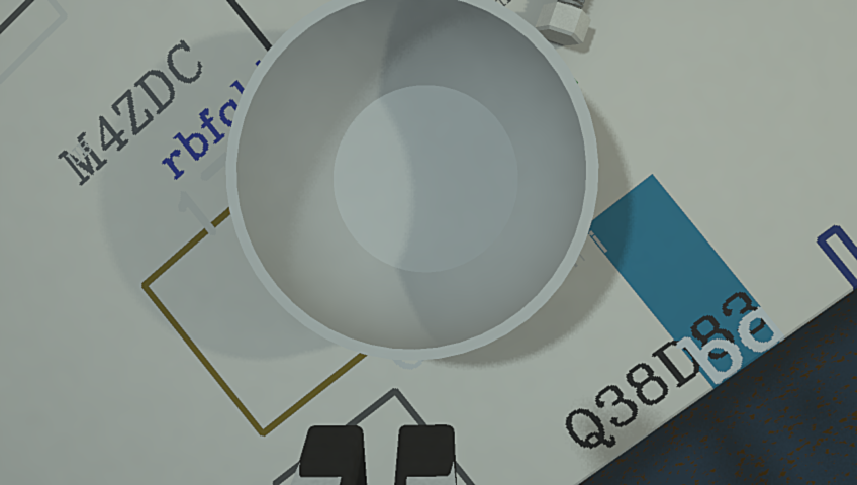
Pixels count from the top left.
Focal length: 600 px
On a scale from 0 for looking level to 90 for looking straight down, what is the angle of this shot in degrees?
82
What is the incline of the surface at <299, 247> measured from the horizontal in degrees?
68
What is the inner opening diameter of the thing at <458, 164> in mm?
130
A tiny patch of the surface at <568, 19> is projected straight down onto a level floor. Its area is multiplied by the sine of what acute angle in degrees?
90
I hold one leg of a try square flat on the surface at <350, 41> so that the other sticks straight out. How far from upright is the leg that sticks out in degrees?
72
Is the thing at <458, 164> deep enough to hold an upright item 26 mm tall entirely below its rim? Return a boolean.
true
